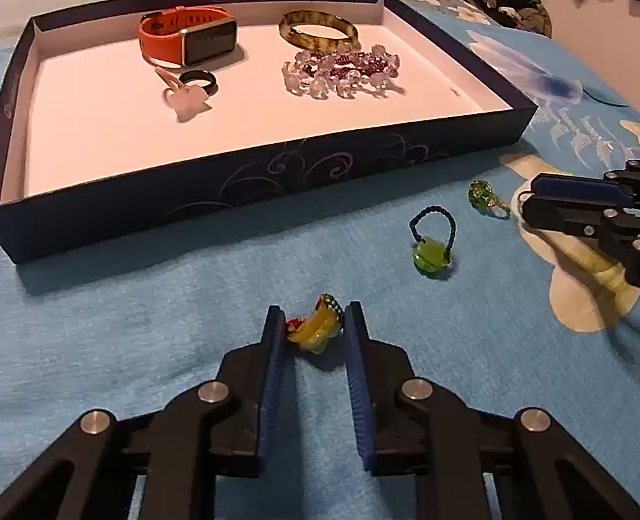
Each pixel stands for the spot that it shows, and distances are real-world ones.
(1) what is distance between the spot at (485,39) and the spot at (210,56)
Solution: 312 millimetres
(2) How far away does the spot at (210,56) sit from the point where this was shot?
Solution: 213 millimetres
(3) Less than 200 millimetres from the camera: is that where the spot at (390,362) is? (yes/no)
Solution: Yes
